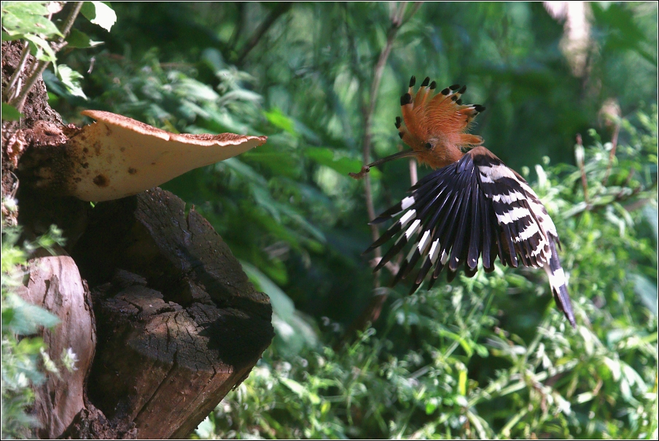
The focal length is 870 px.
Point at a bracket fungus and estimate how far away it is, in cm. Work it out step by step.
Position in the image: (138, 155)
Endpoints: (52, 170), (264, 141)
Size in pixels = √((264 - 52)² + (170 - 141)²) = 214 px
Physical size ≈ 20.0 cm
Distance from the camera = focal length · physical size / size in pixels = 870 · 20.0 / 214 = 81.3 cm
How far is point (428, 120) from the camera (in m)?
1.046
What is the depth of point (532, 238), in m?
0.989
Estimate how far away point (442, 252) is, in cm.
97.2
